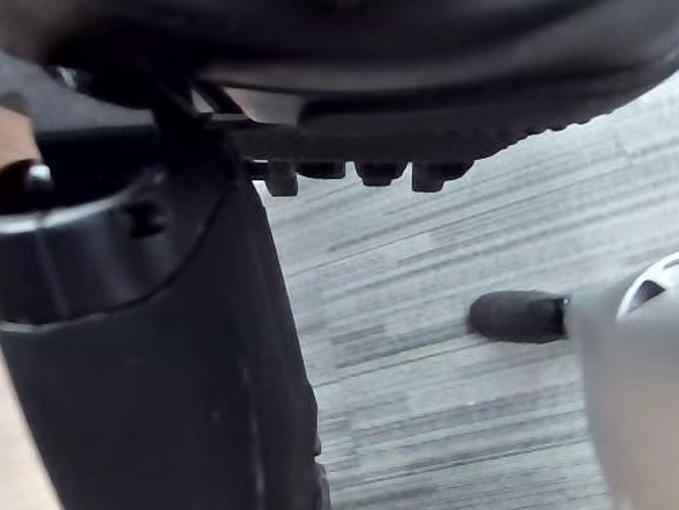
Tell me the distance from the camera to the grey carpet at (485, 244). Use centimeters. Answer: 60.1
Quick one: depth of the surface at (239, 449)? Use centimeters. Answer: 6.1
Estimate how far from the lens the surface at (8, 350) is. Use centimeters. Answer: 4.9
